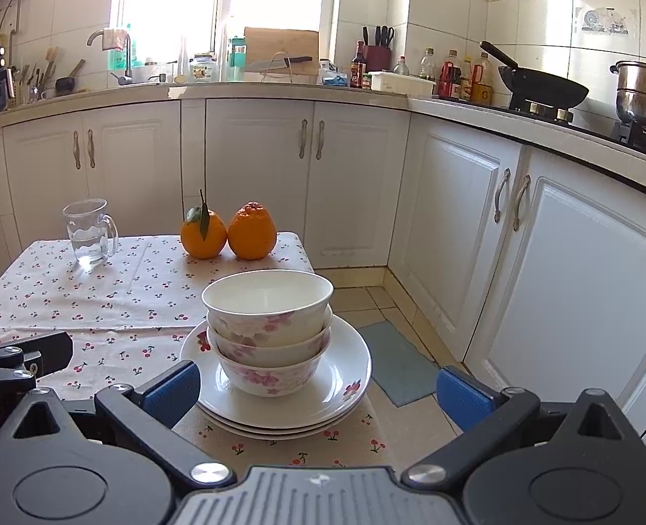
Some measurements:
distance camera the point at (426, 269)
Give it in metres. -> 1.266m
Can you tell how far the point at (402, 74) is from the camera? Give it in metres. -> 1.396m
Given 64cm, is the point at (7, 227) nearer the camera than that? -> no
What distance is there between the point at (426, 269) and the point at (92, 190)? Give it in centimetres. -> 125.1cm
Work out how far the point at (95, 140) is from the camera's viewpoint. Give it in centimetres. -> 106.7cm
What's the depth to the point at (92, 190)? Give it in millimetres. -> 1142mm
